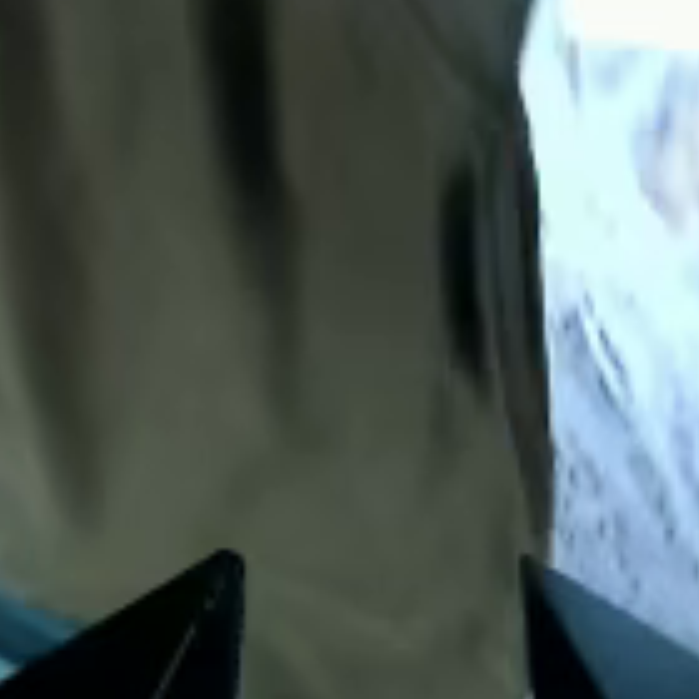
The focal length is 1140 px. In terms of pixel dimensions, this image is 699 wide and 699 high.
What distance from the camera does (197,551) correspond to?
0.40 metres

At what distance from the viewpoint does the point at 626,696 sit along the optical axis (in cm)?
11.6

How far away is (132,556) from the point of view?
1.391ft

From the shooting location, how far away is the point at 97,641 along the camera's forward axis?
128 mm

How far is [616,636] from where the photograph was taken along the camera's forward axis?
131 millimetres
